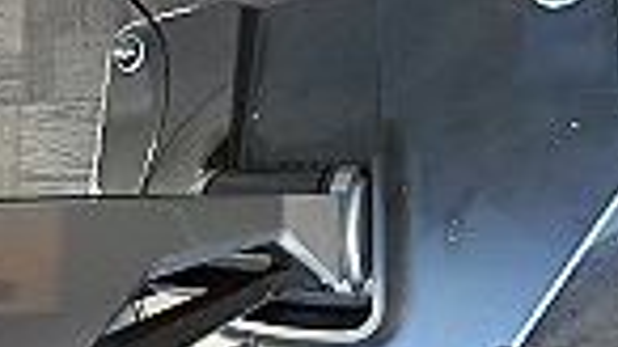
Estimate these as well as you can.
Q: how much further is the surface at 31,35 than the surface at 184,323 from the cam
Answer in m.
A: Just about 0.864 meters.
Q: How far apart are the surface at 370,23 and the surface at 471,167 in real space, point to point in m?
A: Close to 0.232 meters.
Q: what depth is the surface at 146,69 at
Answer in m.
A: Approximately 0.543 meters.
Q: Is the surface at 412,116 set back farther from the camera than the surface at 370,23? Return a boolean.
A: False
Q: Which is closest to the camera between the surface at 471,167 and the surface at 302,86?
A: The surface at 471,167 is nearer the lens.
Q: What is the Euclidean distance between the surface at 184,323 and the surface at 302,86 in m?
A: Around 0.375 meters.
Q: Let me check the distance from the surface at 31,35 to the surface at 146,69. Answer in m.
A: It's about 0.747 meters.
